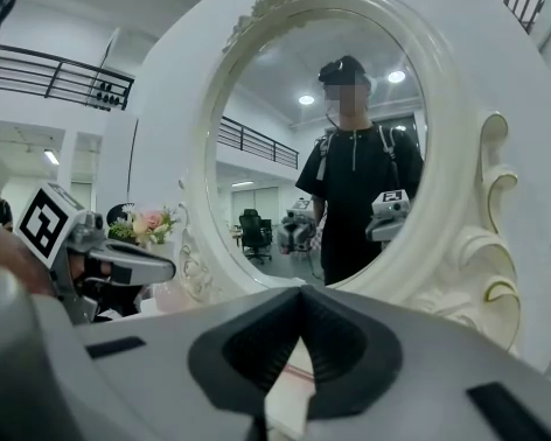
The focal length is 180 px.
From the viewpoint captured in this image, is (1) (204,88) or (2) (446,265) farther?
(1) (204,88)

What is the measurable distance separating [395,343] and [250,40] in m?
0.555

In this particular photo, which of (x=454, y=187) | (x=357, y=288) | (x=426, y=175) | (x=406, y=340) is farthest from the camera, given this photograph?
(x=357, y=288)

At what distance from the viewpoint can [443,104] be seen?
11.5cm

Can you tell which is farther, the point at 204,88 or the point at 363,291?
the point at 204,88

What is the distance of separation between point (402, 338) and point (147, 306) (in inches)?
21.64

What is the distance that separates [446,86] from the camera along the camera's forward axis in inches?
4.06

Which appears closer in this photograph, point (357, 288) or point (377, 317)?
point (377, 317)

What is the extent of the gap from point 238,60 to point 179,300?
2.040ft

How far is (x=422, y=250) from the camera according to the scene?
140mm

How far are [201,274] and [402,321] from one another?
0.427m

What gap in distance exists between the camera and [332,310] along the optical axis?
71 millimetres

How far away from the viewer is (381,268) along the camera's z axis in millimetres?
168

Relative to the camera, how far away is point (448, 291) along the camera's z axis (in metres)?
0.131

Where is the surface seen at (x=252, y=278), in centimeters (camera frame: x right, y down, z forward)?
(-4.4, 10.9, 33.1)

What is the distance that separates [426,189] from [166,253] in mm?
603

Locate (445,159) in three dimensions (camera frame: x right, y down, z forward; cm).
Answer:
(17.0, -5.8, 12.3)

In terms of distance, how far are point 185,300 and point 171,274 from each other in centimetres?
27.5

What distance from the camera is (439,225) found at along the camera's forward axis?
0.129 m

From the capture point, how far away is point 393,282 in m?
0.158

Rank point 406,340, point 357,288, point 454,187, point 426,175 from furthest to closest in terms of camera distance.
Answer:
1. point 357,288
2. point 426,175
3. point 454,187
4. point 406,340

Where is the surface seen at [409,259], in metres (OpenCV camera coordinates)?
(0.133, 0.043, 0.148)

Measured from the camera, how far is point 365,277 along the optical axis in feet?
0.609
